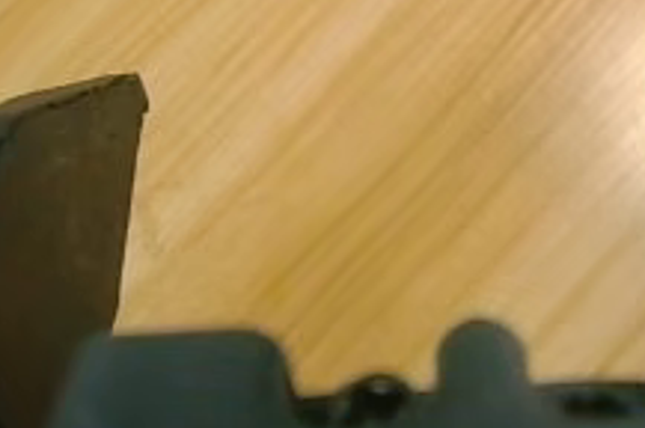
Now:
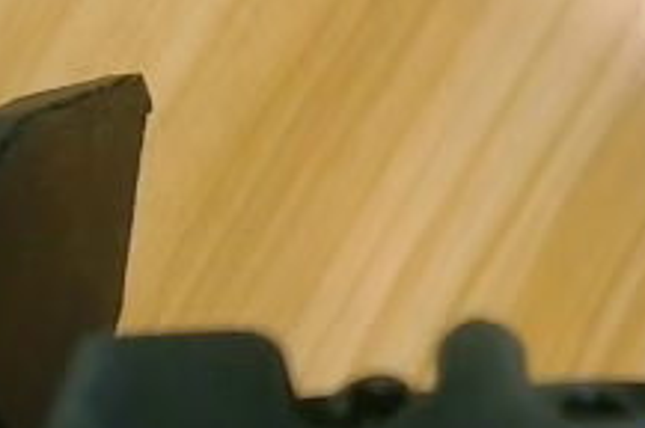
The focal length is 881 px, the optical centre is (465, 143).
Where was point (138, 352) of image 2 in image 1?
on the gripper
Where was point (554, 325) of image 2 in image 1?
out of view
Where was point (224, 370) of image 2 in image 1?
on the gripper
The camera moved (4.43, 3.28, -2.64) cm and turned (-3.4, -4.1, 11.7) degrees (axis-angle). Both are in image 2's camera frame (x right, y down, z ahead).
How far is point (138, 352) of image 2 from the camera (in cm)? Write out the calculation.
Match in image 1: it moves with the camera, so can't triangulate
Depth ~ 5.7 cm
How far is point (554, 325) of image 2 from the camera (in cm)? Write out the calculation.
Match in image 1: out of view, so can't triangulate
Depth ~ 27.9 cm
